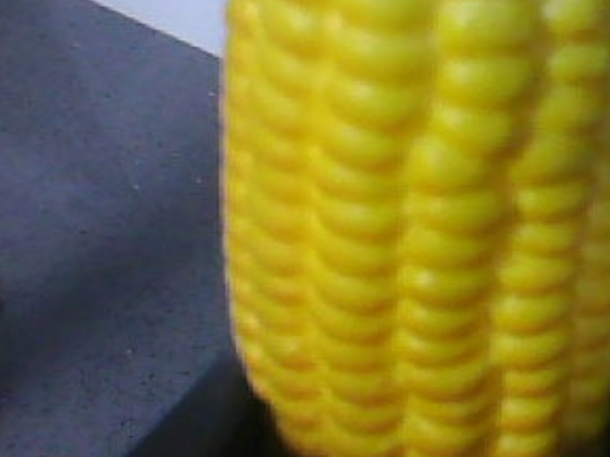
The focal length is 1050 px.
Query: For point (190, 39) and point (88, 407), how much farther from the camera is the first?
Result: 9 in
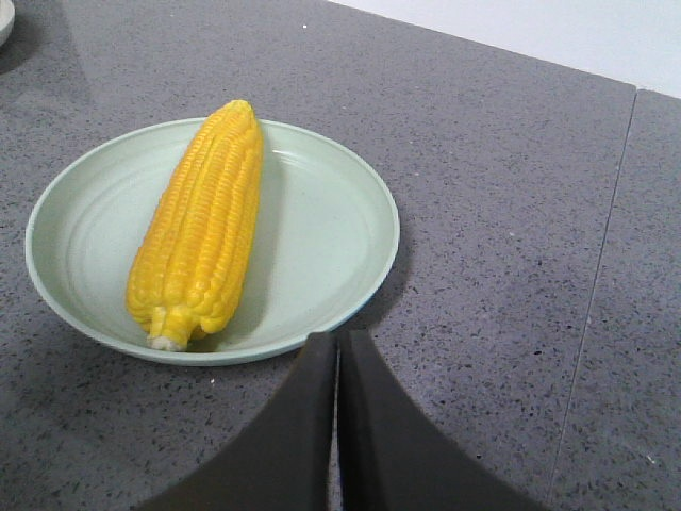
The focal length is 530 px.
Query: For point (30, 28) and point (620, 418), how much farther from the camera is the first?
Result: 9 in
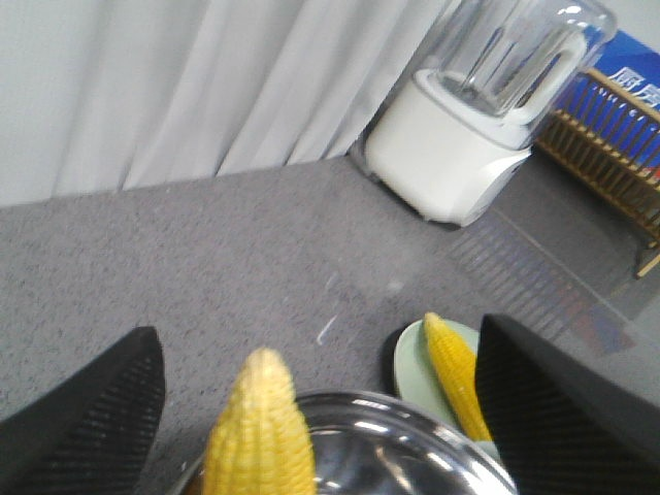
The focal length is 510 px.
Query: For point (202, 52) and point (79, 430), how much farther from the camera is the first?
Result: 15 in
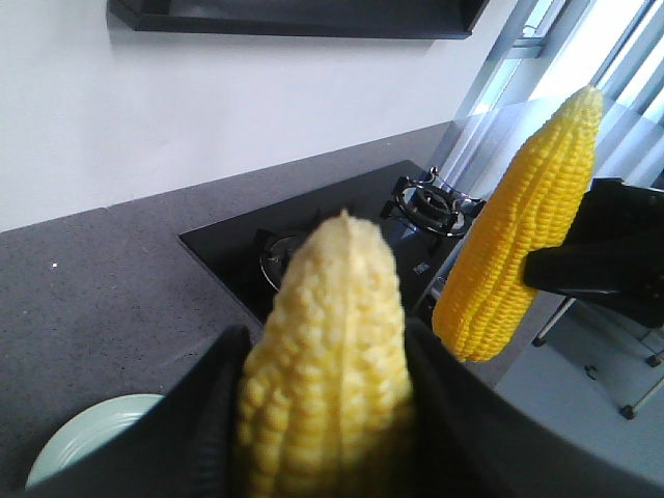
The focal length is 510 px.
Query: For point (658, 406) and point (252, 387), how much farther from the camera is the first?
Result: 82 in
